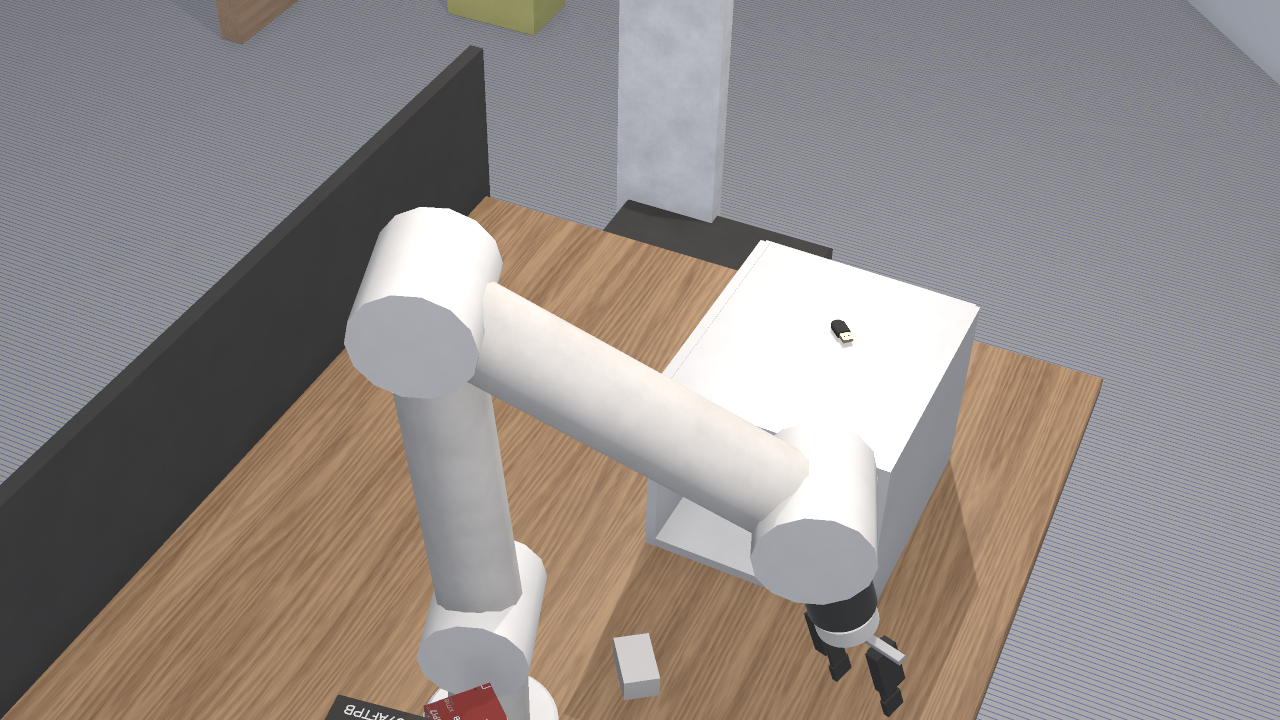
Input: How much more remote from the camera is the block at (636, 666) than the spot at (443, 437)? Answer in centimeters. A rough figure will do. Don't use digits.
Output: thirty-seven centimetres
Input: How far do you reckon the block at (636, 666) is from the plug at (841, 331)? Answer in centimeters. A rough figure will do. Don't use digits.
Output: forty-two centimetres
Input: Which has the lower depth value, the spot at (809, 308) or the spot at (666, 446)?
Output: the spot at (666, 446)
